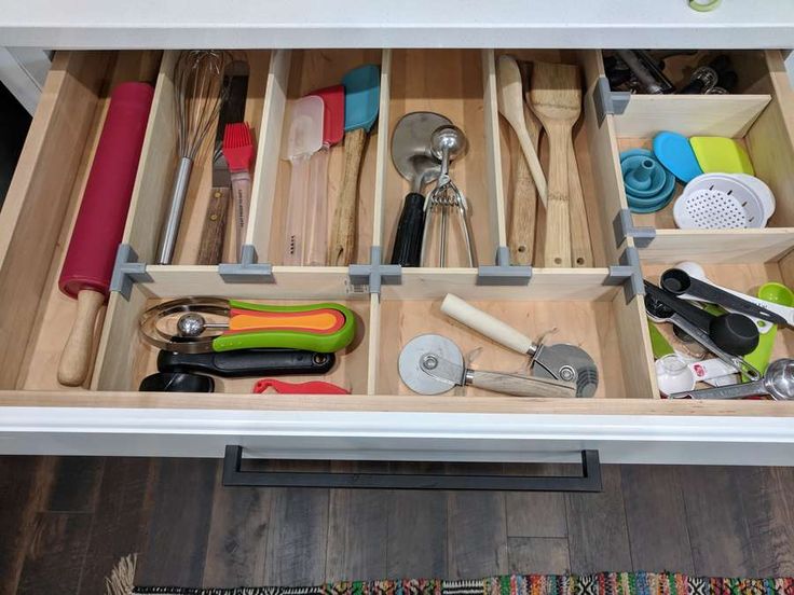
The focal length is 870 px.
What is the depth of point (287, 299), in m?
1.03
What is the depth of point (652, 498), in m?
1.28
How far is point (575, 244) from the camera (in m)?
1.03
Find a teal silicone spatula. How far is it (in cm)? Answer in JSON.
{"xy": [354, 151], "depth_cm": 109.2}
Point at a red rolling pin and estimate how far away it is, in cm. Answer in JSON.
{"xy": [101, 222], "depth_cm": 99.0}
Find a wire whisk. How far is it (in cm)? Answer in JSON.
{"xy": [192, 127], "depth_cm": 111.2}
